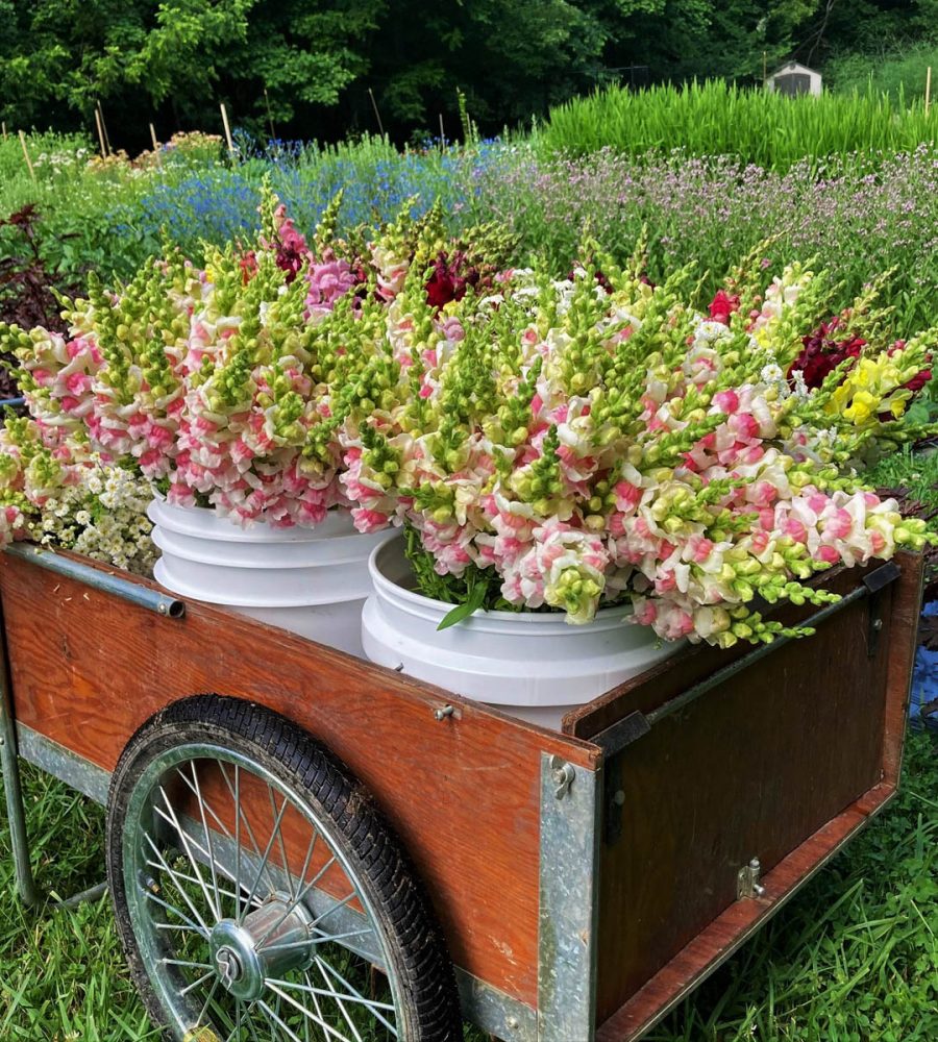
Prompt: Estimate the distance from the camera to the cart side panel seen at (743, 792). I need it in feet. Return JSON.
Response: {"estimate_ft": 5.4}

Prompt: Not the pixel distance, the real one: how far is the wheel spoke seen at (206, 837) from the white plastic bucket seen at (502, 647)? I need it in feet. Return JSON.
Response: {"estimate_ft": 1.5}

